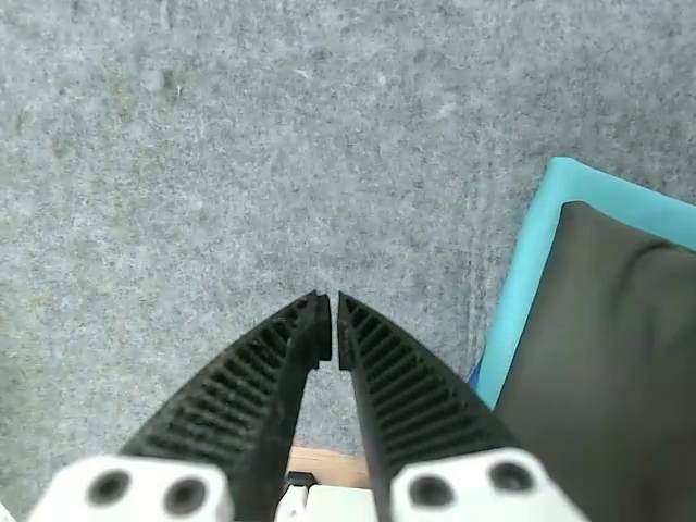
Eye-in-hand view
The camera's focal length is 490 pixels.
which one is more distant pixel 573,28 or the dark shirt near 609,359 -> pixel 573,28
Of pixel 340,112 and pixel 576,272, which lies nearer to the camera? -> pixel 576,272
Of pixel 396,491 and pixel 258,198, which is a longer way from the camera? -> pixel 258,198
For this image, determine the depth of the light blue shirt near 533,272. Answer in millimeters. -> 215
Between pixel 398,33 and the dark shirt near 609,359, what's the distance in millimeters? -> 170
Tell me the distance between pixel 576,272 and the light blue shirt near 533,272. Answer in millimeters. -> 19
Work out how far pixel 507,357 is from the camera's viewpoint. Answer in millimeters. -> 211
